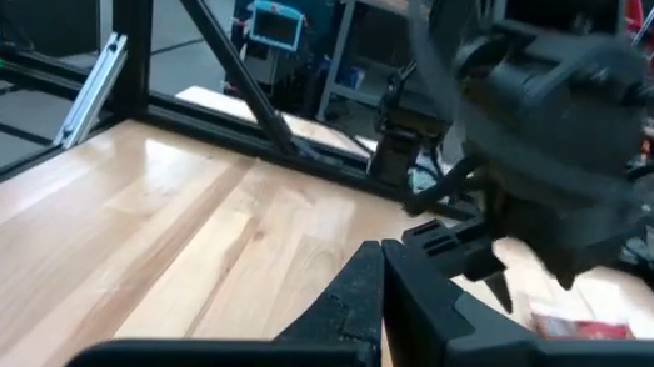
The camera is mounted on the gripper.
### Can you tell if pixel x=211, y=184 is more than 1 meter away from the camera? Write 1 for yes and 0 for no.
0

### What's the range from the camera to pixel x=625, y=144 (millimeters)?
180 millimeters

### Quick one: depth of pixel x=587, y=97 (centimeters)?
17.2 centimeters

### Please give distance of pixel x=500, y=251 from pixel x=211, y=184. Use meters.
0.349 meters

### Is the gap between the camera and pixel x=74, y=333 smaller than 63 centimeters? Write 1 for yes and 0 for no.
1

